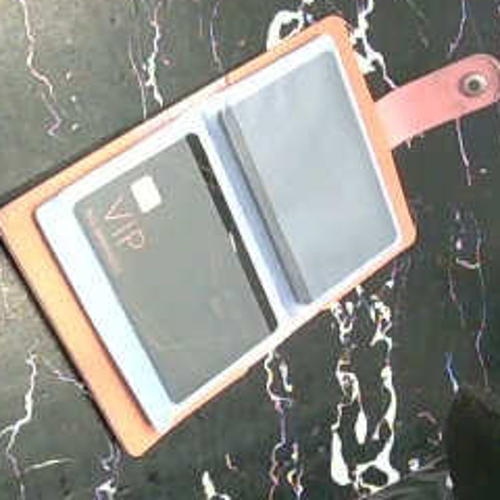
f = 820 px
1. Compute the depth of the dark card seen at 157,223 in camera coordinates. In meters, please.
0.286 meters.
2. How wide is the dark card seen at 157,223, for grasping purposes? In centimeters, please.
4.9 centimeters or so.
